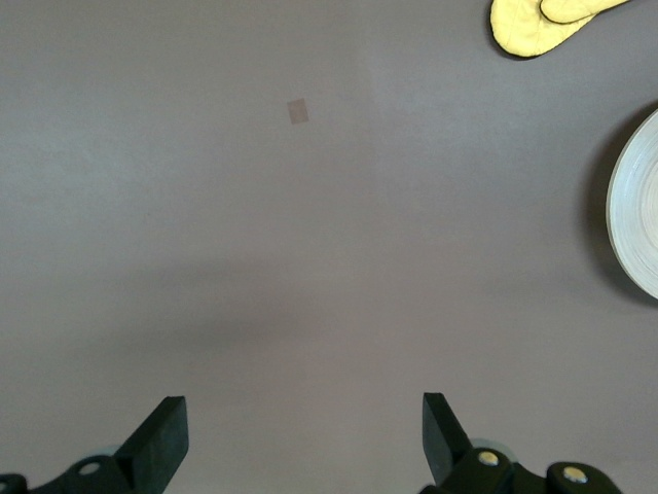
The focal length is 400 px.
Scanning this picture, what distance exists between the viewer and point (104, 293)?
57.7 centimetres

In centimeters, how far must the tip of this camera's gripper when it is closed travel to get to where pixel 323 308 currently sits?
41.0

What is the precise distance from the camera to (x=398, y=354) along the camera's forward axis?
0.585 metres

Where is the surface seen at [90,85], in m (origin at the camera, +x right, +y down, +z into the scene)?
(-0.323, -0.221, 0.528)

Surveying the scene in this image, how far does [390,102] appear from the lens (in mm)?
526

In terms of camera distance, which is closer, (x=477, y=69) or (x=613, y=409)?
(x=477, y=69)

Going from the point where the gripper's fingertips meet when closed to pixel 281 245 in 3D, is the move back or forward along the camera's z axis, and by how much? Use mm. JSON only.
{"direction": "forward", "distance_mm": 394}

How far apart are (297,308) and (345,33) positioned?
0.375 m

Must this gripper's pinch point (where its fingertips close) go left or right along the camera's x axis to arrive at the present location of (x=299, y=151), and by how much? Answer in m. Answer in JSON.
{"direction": "left", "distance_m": 0.034}

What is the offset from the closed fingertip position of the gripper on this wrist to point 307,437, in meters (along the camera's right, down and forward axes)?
(-0.027, 0.225, 0.447)

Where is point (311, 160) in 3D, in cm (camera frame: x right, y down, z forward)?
(-2.9, -12.4, 53.9)

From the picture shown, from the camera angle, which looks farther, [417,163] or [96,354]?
[96,354]

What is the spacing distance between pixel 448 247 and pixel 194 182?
36.3cm

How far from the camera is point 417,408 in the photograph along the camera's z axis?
600mm

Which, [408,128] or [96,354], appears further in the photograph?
[96,354]

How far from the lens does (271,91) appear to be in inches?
20.69

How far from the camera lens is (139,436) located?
12.1cm

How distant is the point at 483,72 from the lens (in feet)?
1.699

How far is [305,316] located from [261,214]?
0.158 m

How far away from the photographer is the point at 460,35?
1.674 ft

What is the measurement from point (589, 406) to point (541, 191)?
1.096ft

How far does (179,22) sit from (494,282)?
1.806 ft

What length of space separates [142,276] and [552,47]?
24.84 inches

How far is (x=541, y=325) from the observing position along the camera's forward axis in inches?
22.63

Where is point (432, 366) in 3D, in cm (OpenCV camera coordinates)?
(14.8, 17.0, 58.8)
